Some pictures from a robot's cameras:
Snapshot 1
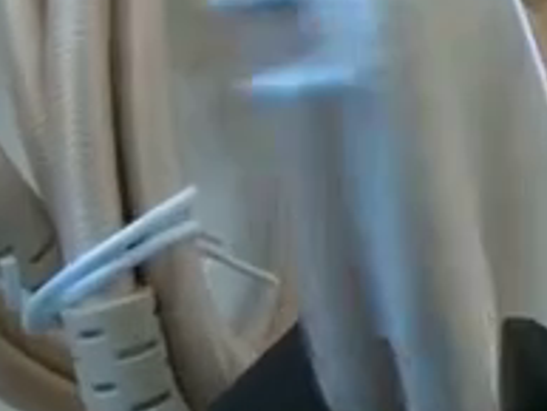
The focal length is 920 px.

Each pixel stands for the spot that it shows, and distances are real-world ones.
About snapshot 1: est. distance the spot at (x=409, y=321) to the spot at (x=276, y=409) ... 1.4 cm
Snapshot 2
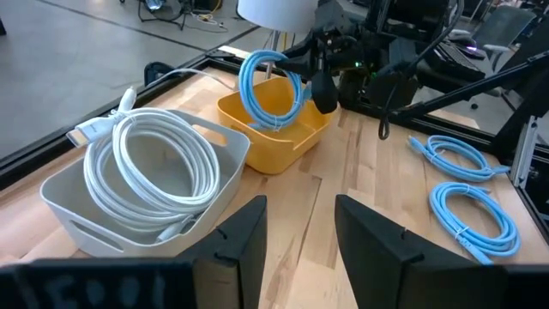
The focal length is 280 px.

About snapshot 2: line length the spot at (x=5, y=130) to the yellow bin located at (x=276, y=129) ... 209.0 cm
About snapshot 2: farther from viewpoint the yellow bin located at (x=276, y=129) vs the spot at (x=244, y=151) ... the yellow bin located at (x=276, y=129)
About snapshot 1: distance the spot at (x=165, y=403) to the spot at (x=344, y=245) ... 3.3 cm
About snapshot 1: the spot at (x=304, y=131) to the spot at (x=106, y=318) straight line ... 3.3 cm
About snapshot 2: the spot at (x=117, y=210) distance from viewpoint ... 28.0 cm
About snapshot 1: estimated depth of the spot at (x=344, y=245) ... 8.4 cm
